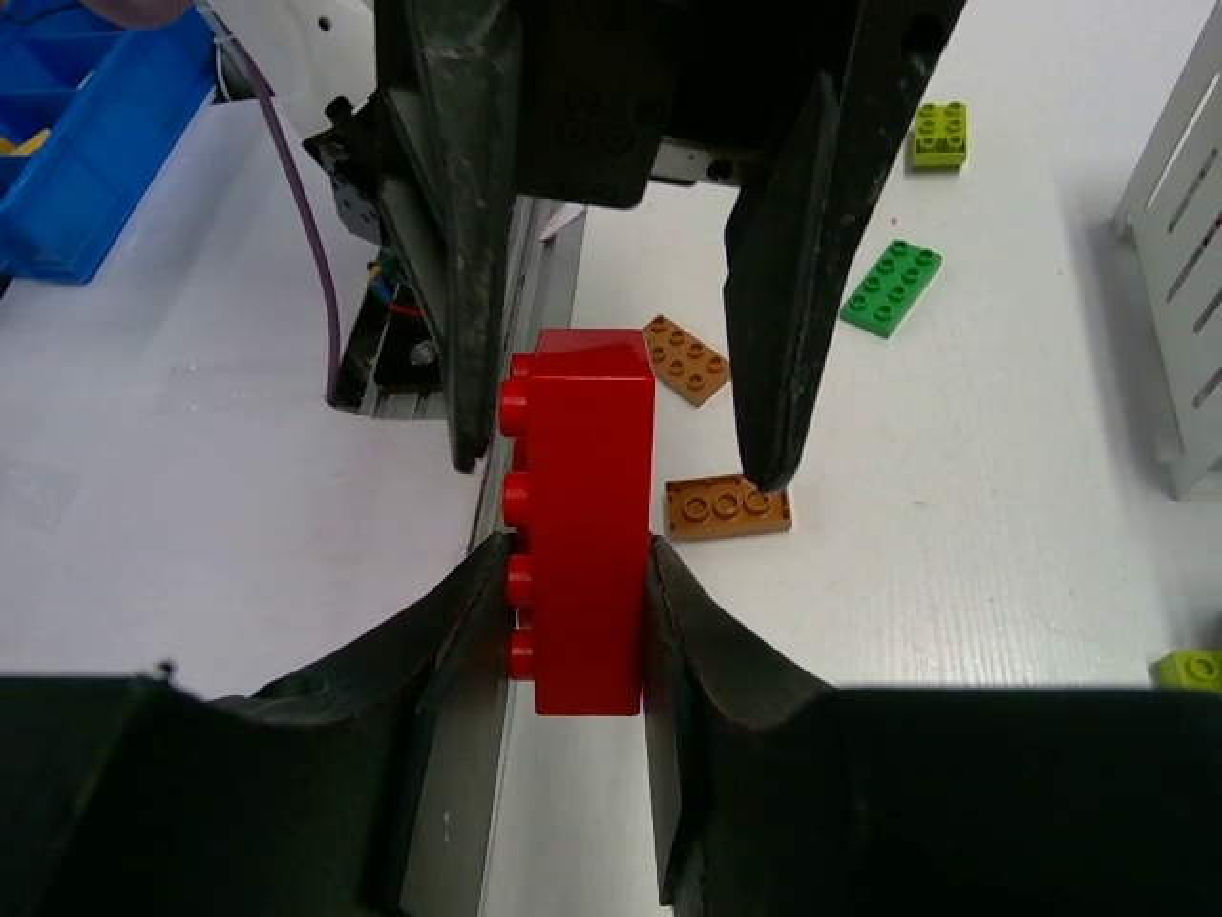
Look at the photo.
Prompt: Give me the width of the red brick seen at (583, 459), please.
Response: Roughly 2.3 centimetres

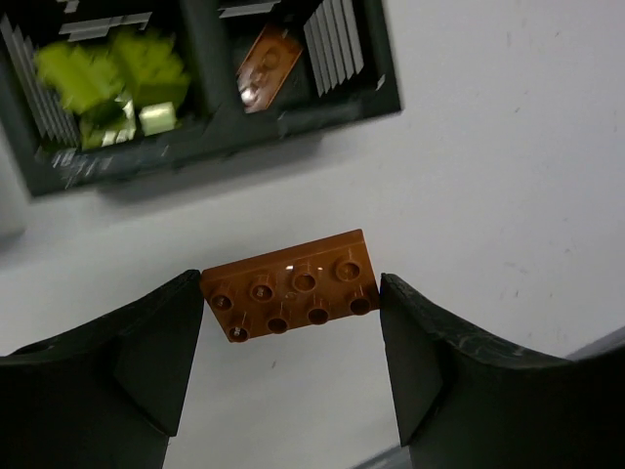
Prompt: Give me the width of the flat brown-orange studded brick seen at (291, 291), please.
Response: Roughly 3.0 centimetres

